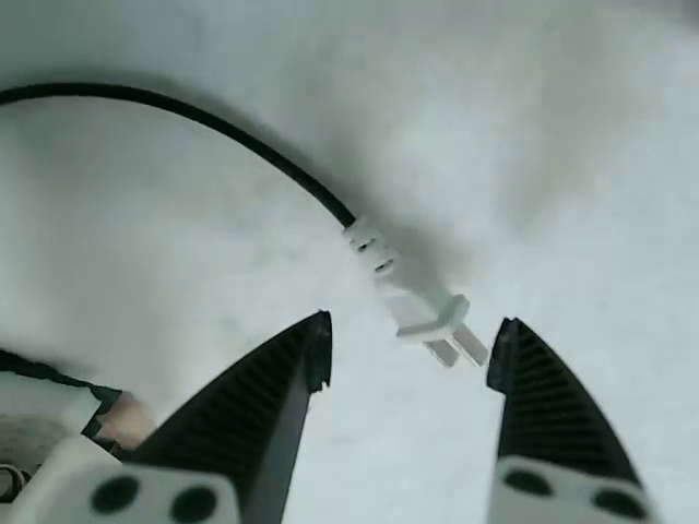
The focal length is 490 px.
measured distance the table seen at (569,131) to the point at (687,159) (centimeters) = 3.1
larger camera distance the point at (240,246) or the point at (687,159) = point at (240,246)
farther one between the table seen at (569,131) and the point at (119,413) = point at (119,413)
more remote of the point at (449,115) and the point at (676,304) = point at (676,304)
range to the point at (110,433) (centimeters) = 20.6
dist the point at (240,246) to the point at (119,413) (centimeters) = 9.9
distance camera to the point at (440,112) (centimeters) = 12.4
